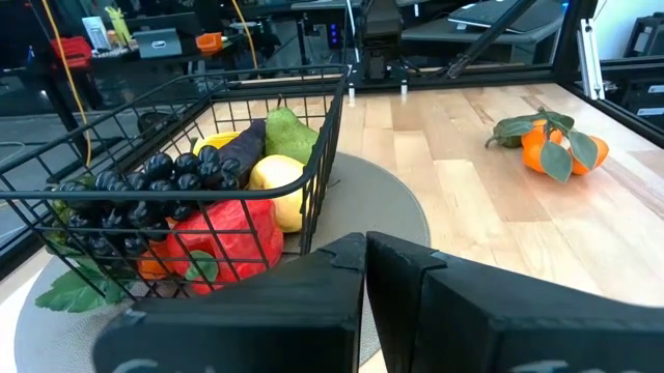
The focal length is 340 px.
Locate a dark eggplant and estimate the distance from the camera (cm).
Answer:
(244, 145), 32.8 cm

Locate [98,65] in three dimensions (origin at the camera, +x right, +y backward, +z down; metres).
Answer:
(-1.511, -2.119, -0.785)

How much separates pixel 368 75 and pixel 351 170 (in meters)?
0.353

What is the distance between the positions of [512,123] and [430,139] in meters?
0.110

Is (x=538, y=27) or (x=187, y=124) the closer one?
(x=187, y=124)

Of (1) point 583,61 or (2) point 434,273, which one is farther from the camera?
(1) point 583,61

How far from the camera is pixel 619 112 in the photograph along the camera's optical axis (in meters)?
0.530

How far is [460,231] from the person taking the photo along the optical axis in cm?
32.5

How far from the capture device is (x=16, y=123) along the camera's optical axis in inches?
114.19

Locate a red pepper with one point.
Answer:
(224, 238)

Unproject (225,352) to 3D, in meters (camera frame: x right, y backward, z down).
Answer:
(-0.012, -0.038, 0.019)

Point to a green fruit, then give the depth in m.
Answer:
[291,133], 0.369 m

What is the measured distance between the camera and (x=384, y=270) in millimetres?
84

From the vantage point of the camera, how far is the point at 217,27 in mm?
2325

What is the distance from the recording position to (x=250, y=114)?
0.665 m

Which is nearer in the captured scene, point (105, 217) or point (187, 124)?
point (105, 217)

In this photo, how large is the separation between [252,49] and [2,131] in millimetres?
2256

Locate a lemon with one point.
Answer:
(277, 171)

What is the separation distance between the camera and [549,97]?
61.3 centimetres

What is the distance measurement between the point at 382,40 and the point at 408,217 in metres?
0.449

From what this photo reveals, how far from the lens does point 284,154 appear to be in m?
0.362
